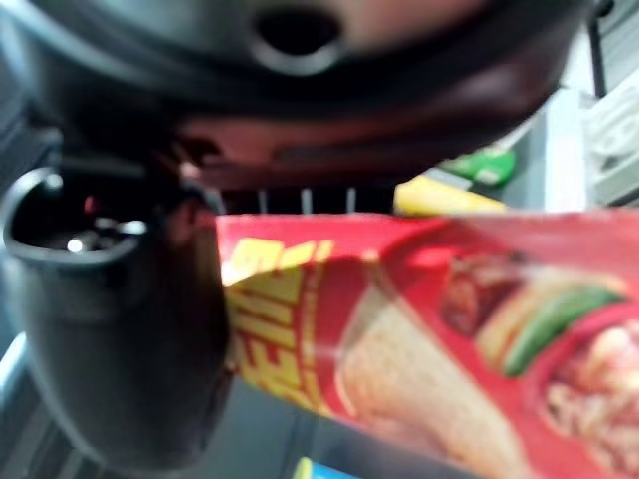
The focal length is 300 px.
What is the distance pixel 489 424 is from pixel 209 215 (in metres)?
0.076

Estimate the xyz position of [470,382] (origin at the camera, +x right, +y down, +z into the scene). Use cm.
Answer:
(3.3, 2.8, 6.4)

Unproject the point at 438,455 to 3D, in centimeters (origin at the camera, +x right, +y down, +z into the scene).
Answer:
(2.9, 4.8, 7.0)

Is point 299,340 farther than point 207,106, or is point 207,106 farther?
point 299,340

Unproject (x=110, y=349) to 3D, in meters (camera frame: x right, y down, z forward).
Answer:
(-0.042, 0.020, 0.061)

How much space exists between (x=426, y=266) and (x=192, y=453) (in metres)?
0.085

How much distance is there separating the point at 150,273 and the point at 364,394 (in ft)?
0.183

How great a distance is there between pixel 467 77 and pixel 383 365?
60mm

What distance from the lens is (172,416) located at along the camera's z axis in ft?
0.250

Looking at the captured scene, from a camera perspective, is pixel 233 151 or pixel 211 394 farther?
pixel 211 394

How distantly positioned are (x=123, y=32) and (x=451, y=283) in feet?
0.244

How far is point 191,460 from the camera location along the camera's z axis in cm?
8.9

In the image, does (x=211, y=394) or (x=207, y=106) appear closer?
(x=207, y=106)

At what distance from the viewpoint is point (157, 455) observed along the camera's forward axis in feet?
0.267

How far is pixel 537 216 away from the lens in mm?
72

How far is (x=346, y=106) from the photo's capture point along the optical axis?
0.048 meters

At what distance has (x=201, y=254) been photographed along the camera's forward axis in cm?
6.8

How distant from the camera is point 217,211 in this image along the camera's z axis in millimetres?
86

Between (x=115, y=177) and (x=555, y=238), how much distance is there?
0.090 meters

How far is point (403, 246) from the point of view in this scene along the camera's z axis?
0.073 m

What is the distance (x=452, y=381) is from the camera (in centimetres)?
6.5
